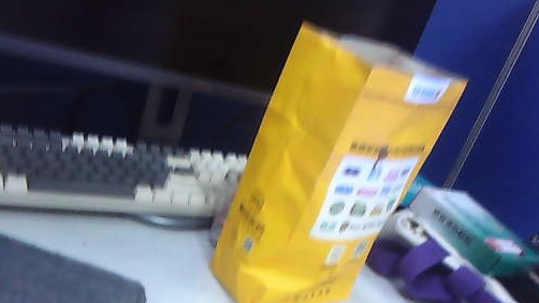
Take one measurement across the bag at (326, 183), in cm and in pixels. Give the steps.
Real size ~ 15.5 cm
Endpoints: (252, 149), (390, 213)
Size in pixels = sqrt((390 - 252)**2 + (213 - 149)**2) = 152 px
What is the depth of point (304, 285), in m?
0.50
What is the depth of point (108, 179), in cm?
59.2
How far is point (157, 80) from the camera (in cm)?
57.6
